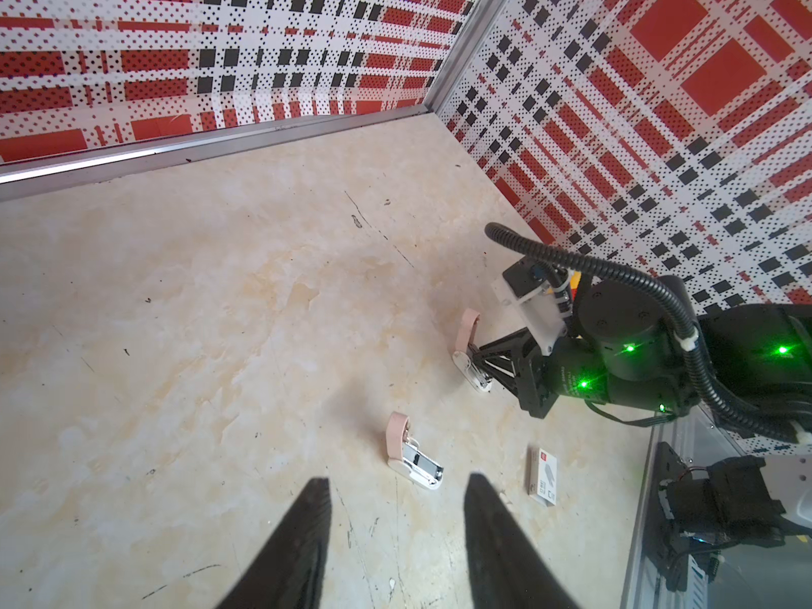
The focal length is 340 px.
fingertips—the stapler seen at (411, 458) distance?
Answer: Around 27.2 cm.
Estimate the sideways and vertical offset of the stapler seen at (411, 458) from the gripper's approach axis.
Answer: Right 1.7 cm / down 20.1 cm.
